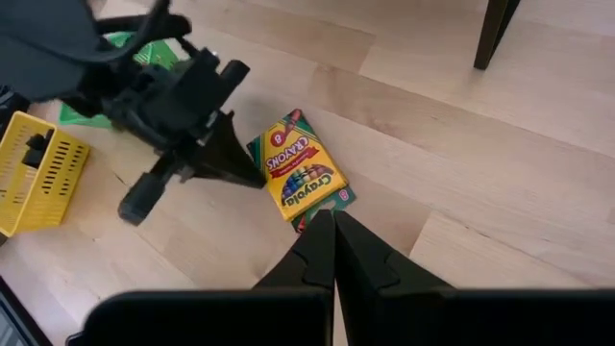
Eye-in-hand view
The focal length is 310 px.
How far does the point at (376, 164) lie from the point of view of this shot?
Around 29.9 centimeters

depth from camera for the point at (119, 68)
Around 22.5 centimeters

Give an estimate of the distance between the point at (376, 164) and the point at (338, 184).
Around 4.2 centimeters

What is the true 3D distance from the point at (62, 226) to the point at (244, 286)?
Around 31.3 centimeters

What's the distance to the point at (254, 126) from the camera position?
Around 35.9 centimeters

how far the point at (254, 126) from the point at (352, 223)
Around 28.5 centimeters

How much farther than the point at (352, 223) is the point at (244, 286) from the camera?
Around 23.3 centimeters

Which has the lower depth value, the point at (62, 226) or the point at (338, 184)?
The point at (338, 184)

